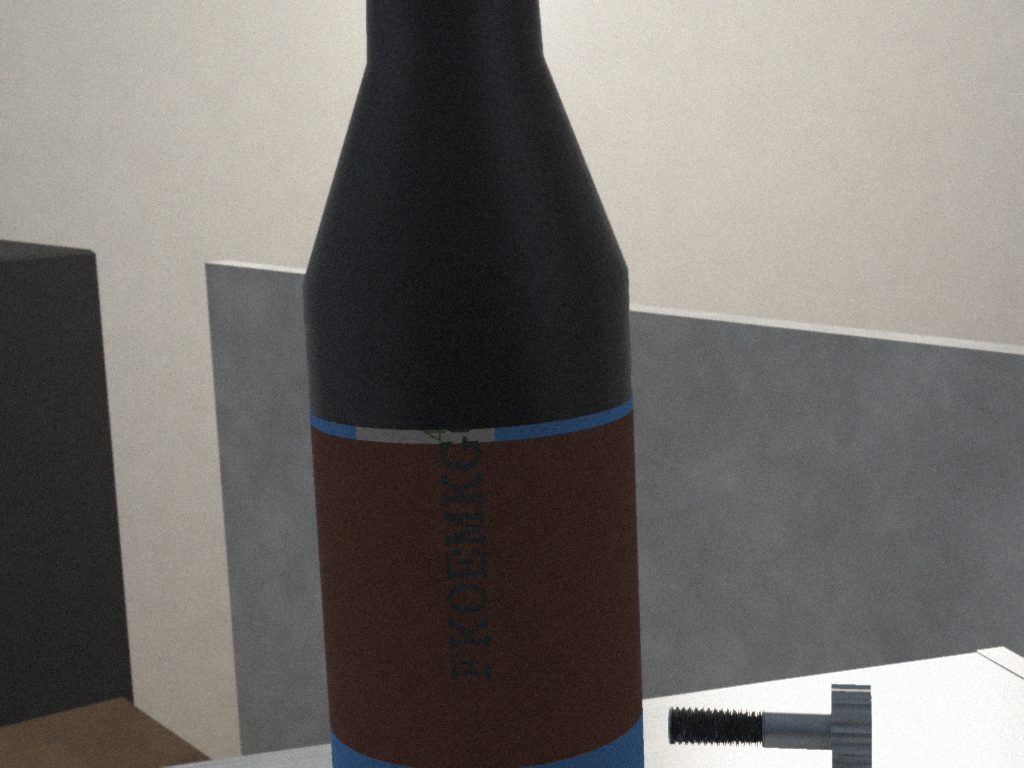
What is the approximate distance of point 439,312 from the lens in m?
0.269

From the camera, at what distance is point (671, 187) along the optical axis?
3.232 m

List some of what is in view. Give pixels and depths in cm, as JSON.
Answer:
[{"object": "bolt", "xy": [788, 727], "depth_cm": 40.0}]

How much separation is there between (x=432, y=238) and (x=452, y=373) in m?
0.023

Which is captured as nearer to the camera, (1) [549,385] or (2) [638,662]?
(1) [549,385]

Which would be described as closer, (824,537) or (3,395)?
(824,537)

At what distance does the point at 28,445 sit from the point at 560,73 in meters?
1.822

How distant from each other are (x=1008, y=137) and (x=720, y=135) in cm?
61.8

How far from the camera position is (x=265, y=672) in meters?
1.381

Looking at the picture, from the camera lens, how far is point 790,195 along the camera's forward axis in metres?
3.276

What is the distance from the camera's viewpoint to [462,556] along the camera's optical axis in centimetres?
27.5

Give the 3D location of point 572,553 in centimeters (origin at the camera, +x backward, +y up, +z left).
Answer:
(-28.0, -2.9, -1.1)

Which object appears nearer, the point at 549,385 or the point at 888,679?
the point at 549,385

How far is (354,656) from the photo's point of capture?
0.946 ft

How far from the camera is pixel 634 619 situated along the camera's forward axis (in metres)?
0.298

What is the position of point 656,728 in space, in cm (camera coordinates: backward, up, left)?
(-44.1, -9.4, -4.0)

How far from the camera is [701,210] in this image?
10.662ft

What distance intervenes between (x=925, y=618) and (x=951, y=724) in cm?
33.9
